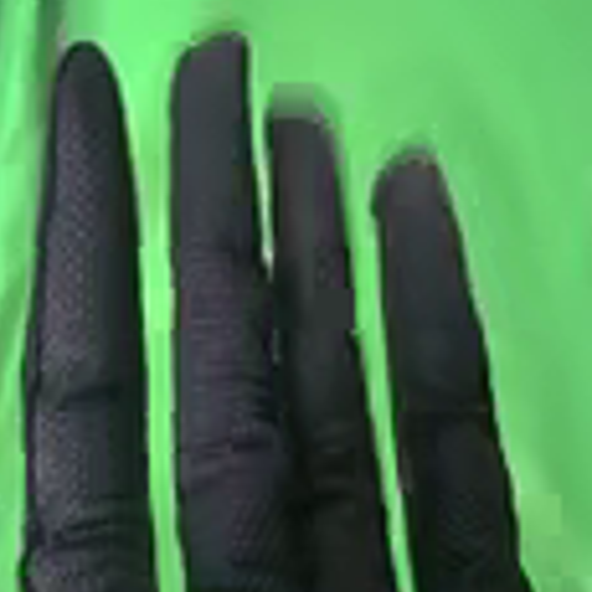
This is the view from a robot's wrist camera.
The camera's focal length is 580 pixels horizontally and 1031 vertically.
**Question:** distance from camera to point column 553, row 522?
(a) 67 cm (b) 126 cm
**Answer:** (b)

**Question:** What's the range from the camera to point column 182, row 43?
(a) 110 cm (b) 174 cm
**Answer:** (a)

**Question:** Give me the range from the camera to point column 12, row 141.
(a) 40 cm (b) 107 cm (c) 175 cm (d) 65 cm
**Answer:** (b)

